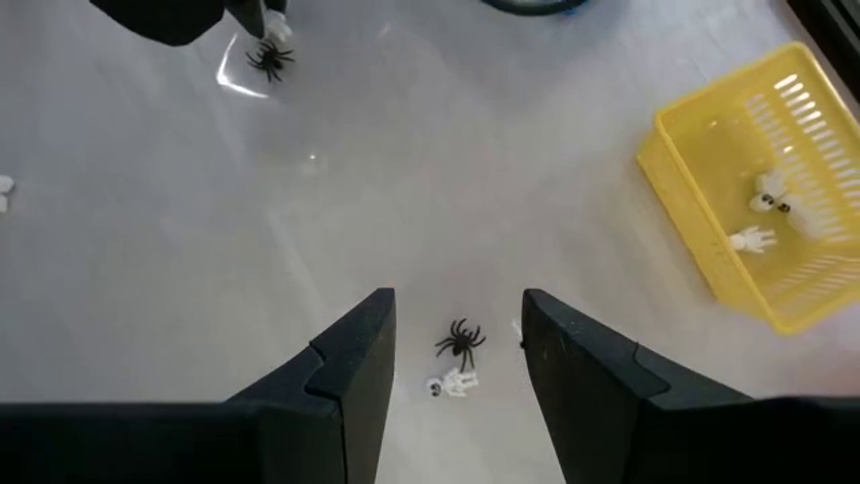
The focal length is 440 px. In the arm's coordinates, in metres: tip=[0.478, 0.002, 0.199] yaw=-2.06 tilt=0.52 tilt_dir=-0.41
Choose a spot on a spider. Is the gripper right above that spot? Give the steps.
Spider: pixel (461, 342)
Going straight down, the gripper lands at: (456, 311)
Error right in the image ≈ 0.004 m
Error up in the image ≈ -0.020 m
Image right, in the arm's axes = (cos(yaw), sin(yaw)) = (cos(-2.06), sin(-2.06)) = (-0.470, -0.883)
Image up, in the arm's axes = (-sin(yaw), cos(yaw)) = (0.883, -0.470)
Move = error right × image right + error up × image up = 0.004 × (-0.470, -0.883) + (-0.020) × (0.883, -0.470) = (-0.020, 0.006) m
New position = tip + move = (0.478, 0.002) + (-0.020, 0.006) = (0.458, 0.008) m
Length of the move = √((-0.020)² + 0.006²) = 0.021 m
Lined up (within 0.02 m)? 0.021 ≥ 0.02, so no
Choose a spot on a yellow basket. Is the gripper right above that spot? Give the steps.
Yellow basket: pixel (766, 121)
Going straight down, the gripper lands at: (456, 311)
Error right in the image ≈ 0.221 m
Error up in the image ≈ 0.134 m
Image right, in the arm's axes = (cos(yaw), sin(yaw)) = (cos(-2.06), sin(-2.06)) = (-0.470, -0.883)
Image up, in the arm's axes = (-sin(yaw), cos(yaw)) = (0.883, -0.470)
Move = error right × image right + error up × image up = 0.221 × (-0.470, -0.883) + 0.134 × (0.883, -0.470) = (0.014, -0.258) m
New position = tip + move = (0.478, 0.002) + (0.014, -0.258) = (0.492, -0.256) m
Length of the move = √(0.014² + (-0.258)²) = 0.258 m
Lined up (within 0.02 m)? 0.258 ≥ 0.02, so no
